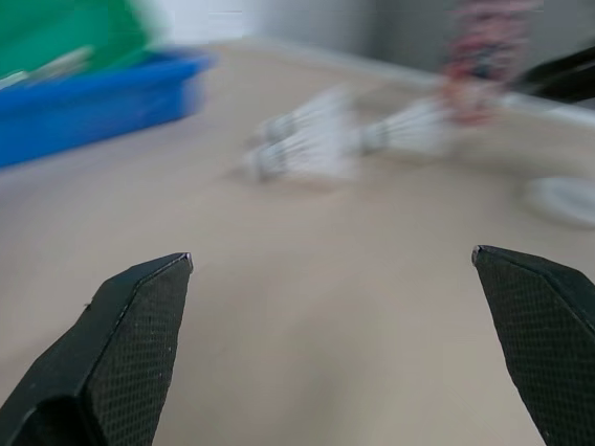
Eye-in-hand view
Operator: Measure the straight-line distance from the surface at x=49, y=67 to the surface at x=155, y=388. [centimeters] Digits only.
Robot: 42.1
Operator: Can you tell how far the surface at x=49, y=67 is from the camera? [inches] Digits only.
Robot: 15.6
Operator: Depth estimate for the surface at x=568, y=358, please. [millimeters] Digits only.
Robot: 65
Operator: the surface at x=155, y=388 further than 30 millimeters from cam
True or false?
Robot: true
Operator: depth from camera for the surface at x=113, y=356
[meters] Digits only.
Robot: 0.063
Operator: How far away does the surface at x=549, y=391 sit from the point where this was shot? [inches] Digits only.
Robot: 2.8
